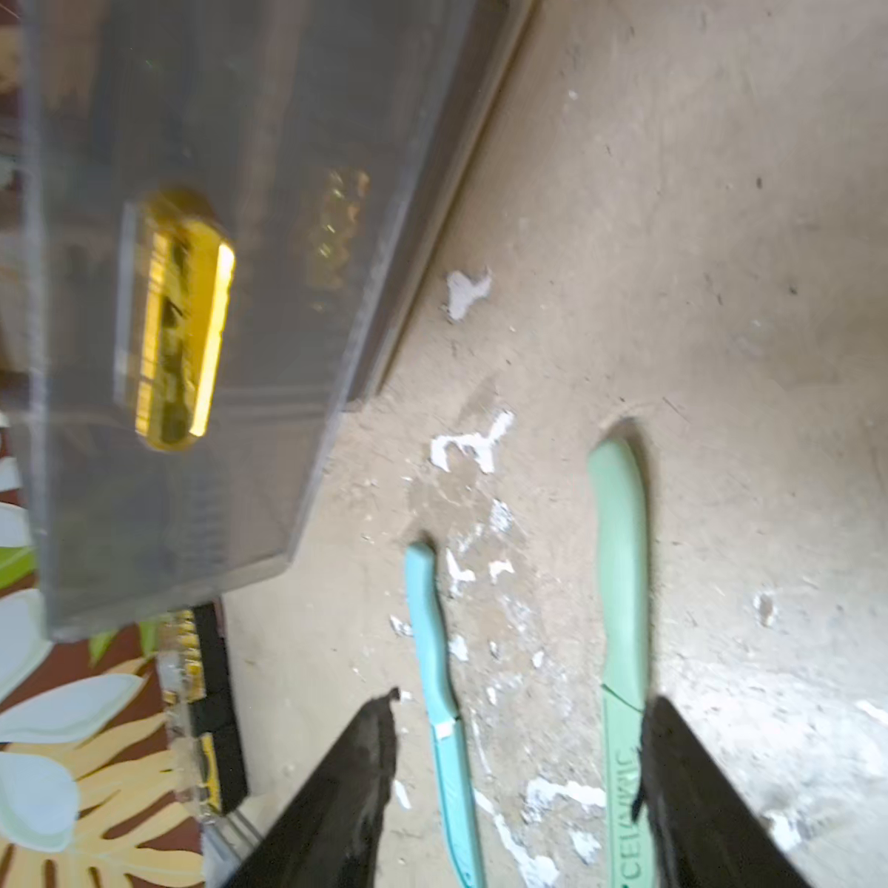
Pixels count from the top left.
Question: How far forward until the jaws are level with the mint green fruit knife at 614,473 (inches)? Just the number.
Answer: 3.5

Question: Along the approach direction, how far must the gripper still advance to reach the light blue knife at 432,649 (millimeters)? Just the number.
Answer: 121

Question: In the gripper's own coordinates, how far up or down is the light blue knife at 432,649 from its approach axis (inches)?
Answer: down by 4.5

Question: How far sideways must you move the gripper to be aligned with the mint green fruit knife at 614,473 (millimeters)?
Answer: right by 35

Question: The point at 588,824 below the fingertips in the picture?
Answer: yes

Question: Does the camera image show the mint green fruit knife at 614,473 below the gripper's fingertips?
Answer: no

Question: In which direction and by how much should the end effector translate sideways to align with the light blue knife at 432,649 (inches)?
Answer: left by 1.6

